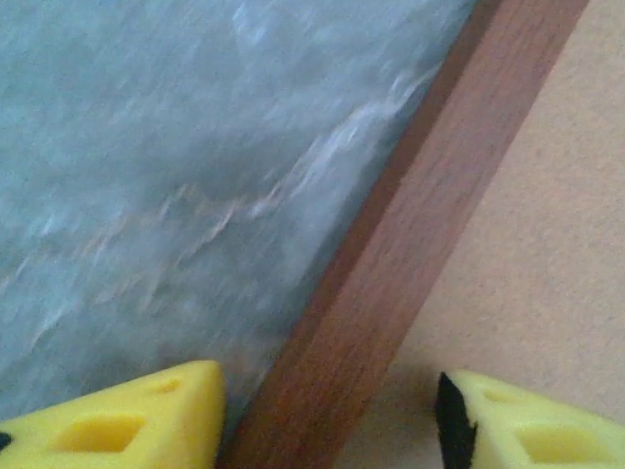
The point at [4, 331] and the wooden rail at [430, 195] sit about 3.1 inches from each other.
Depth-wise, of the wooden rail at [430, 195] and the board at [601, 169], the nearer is the wooden rail.
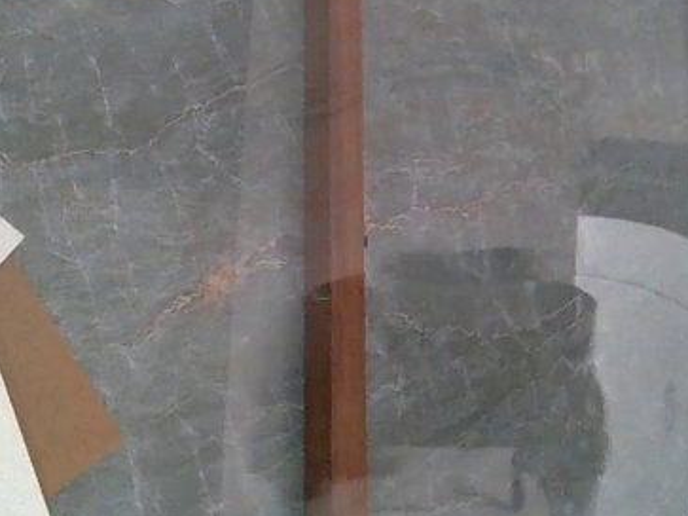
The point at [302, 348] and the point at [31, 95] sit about 4.7 inches from each other.
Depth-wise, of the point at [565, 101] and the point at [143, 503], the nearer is the point at [143, 503].
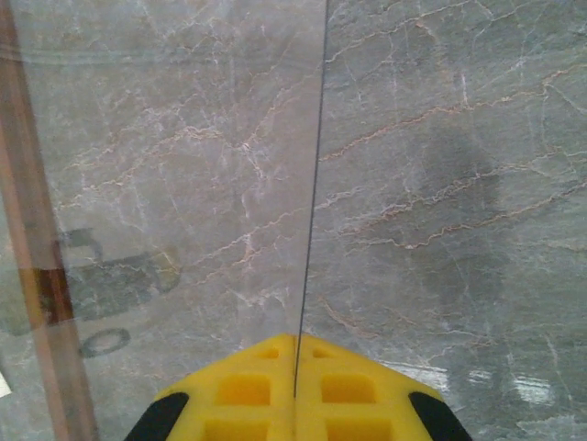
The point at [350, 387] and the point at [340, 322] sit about 3.8 inches from each other.
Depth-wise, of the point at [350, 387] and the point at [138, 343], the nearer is the point at [350, 387].
